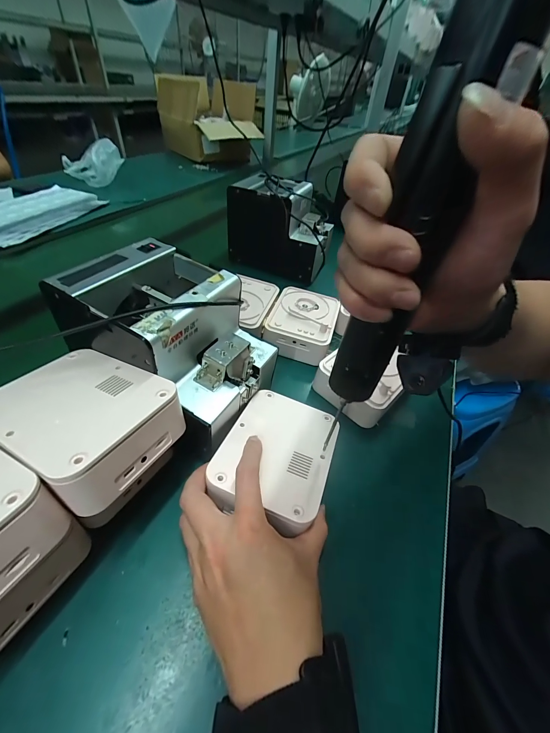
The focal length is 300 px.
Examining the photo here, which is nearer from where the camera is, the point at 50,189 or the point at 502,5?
the point at 502,5

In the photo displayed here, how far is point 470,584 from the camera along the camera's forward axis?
0.967 ft

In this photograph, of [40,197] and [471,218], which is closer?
[471,218]

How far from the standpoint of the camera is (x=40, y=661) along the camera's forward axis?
203 millimetres

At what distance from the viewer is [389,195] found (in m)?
0.133

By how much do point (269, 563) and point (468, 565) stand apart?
0.251 m

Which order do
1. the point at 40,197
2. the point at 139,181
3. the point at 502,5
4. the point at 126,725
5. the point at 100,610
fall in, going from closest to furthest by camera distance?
the point at 502,5 → the point at 126,725 → the point at 100,610 → the point at 40,197 → the point at 139,181

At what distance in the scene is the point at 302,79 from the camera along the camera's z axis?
2040 millimetres

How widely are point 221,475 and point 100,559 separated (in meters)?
0.118

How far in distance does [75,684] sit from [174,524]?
109mm

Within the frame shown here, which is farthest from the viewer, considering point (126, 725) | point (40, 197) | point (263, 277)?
point (40, 197)

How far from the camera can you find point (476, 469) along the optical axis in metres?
1.191

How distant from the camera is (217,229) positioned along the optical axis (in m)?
0.760

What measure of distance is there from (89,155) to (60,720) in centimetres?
114.1

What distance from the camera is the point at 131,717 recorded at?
0.643ft

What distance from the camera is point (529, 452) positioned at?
3.825ft

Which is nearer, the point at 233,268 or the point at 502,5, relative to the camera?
the point at 502,5

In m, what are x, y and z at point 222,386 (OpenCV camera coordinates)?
(-0.051, 0.019, 0.287)

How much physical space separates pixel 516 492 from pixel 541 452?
186 mm

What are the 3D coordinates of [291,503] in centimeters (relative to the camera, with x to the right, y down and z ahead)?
(1.3, 11.0, 23.9)

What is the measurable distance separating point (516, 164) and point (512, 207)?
0.061 ft

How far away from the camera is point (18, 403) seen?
21.7cm

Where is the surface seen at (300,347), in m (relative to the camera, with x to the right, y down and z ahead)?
(0.036, -0.027, 0.420)
